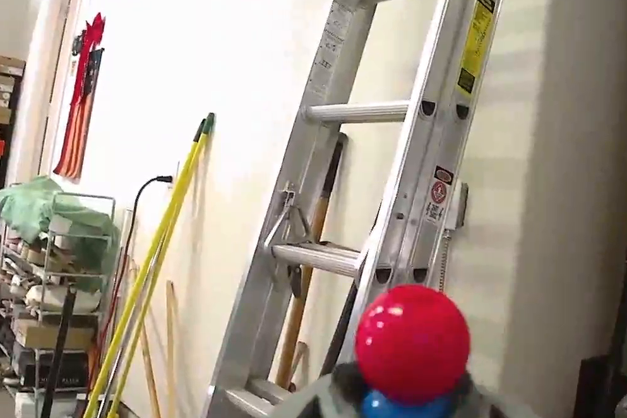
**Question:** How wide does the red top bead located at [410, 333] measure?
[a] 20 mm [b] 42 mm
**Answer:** a

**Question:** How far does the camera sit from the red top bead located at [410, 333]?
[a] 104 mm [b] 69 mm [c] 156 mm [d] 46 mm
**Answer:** a

